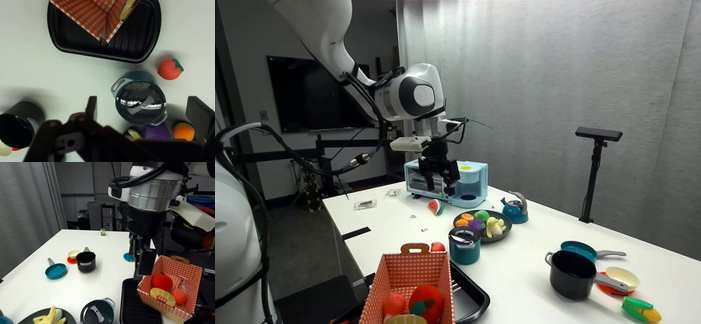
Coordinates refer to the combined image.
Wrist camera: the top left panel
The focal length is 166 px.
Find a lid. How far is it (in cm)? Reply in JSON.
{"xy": [129, 116], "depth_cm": 39.0}
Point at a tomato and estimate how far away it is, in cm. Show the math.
Position in the image: (169, 69)
Edge pixels: (162, 77), (178, 61)
Size in pixels = sqrt((178 - 162)^2 + (77 - 61)^2) = 23 px
Actual size: about 5.2 cm
Distance = focal length * actual size / size in pixels = 166 * 5.2 / 23 = 37.5 cm
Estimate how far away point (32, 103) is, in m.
0.510
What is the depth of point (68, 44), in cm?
42.1
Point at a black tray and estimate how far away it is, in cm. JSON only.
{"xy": [99, 55], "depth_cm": 40.8}
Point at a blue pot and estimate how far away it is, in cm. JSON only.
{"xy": [139, 75], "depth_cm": 39.3}
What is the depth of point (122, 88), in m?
0.374
